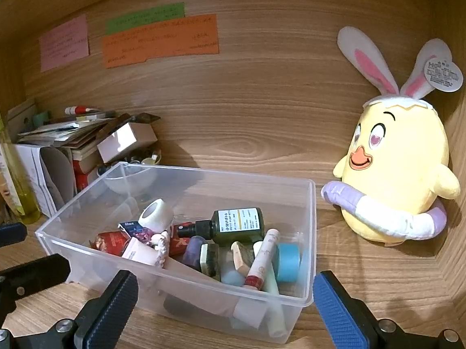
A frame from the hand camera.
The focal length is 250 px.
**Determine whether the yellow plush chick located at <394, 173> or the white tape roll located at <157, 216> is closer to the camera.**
The yellow plush chick, it seems.

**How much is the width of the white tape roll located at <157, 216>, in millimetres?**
Something like 36 mm.

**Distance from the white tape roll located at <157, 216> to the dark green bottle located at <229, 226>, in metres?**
Roughly 0.083 m in a straight line.

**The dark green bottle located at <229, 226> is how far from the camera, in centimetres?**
Somewhere near 26.0 cm.

